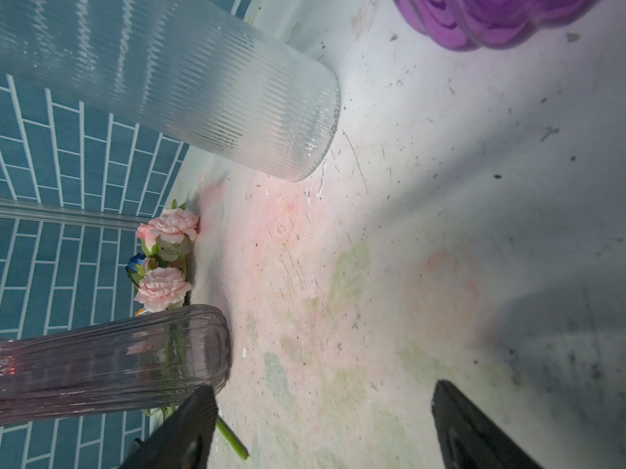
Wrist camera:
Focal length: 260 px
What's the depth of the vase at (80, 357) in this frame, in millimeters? 248 millimeters
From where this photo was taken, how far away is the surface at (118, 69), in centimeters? 14.4 centimeters
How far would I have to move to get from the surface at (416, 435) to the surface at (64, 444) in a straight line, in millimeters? 830 millimeters
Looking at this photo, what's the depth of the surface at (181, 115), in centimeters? 16.5 centimeters
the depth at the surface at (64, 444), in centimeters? 58.1 centimeters
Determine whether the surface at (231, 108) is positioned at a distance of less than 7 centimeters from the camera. no
